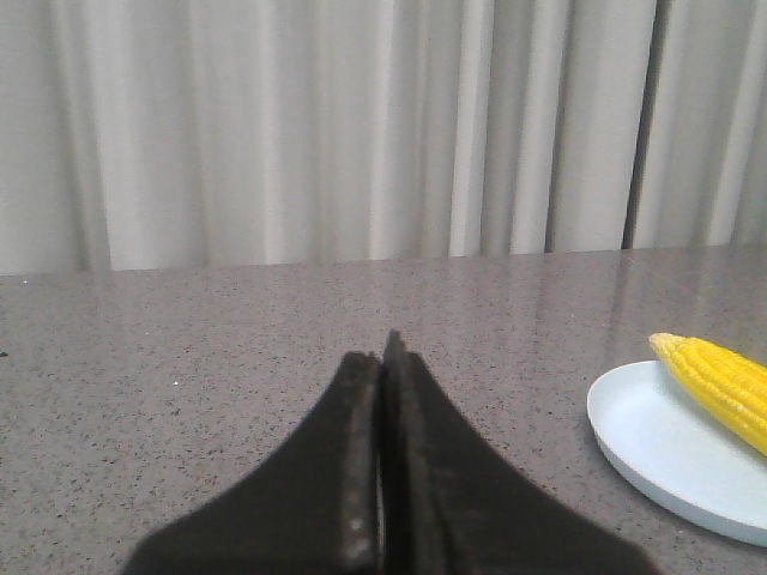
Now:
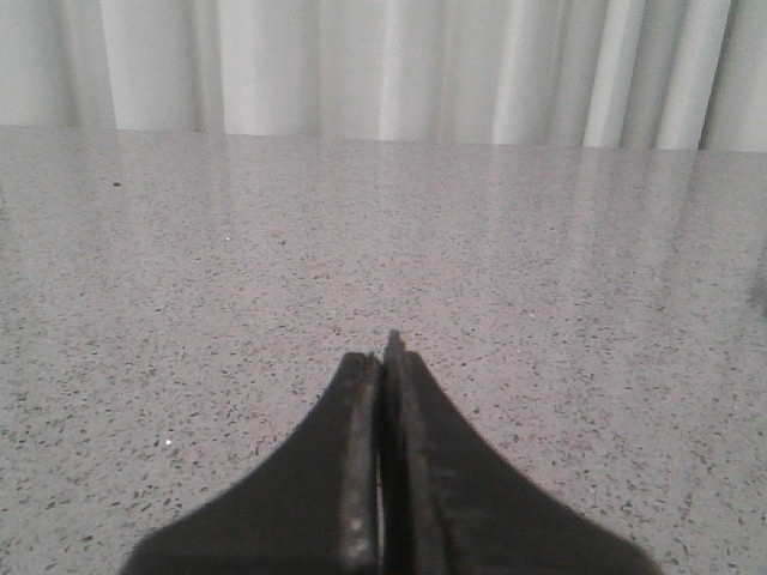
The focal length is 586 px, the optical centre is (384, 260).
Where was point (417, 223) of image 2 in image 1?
[304, 375]
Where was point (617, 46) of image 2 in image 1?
[467, 178]
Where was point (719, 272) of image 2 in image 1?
[553, 403]
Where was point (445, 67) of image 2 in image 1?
[322, 200]
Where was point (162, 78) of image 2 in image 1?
[45, 228]
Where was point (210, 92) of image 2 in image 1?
[95, 236]
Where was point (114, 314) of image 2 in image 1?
[19, 532]
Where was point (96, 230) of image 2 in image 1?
out of view
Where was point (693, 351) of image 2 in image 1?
hidden
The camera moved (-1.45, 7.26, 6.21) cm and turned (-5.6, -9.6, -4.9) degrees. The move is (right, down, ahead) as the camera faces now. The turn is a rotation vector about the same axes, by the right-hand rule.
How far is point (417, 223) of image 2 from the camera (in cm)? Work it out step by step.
In image 1: (304, 375)
Lens distortion: small
Without the rotation = (304, 375) rotated by (5.6, 9.6, 4.9) degrees = (396, 313)
Disparity in y = 313 - 223 = 90 px
Pixels from centre = 313 - 260 = 53 px
Depth = (focal length * move down - pixels from centre * move ahead) / disparity = (586 * 7.26 - 53 * 6.21) / 90 = (4254.36 - 329.13) / 90 = 3925.23 / 90 = 43.6 cm
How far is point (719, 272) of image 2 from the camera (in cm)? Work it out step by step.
In image 1: (553, 403)
Lens distortion: small
Without the rotation = (553, 403) rotated by (5.6, 9.6, 4.9) degrees = (650, 369)
Disparity in y = 369 - 272 = 97 px
Pixels from centre = 369 - 260 = 109 px
Depth = (focal length * move down - pixels from centre * move ahead) / disparity = (586 * 7.26 - 109 * 6.21) / 97 = (4254.36 - 676.89) / 97 = 3577.47 / 97 = 36.9 cm
